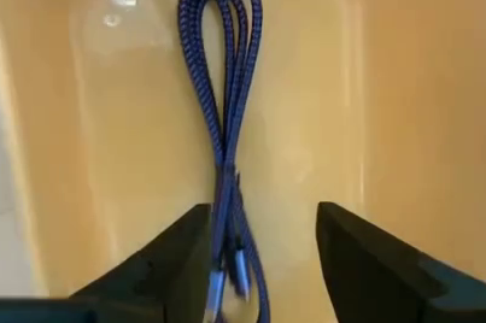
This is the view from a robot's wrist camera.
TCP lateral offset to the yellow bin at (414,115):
59 millimeters right
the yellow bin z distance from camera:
140 millimeters
